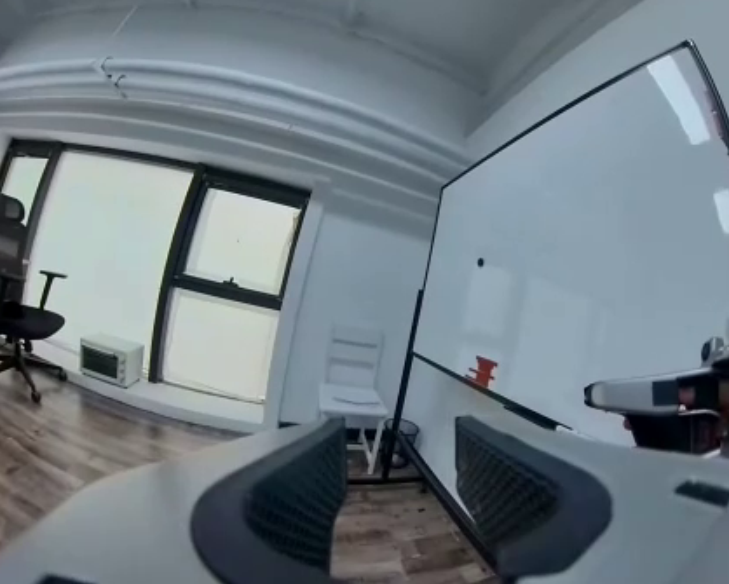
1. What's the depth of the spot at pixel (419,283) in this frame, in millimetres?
1962 millimetres
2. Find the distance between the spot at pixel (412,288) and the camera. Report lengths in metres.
1.951 metres
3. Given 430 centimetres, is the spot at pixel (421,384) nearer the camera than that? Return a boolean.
true
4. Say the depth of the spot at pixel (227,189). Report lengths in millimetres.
1962 millimetres
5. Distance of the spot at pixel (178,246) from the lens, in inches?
72.8 inches
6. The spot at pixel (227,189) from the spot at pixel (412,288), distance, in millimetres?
1656 millimetres
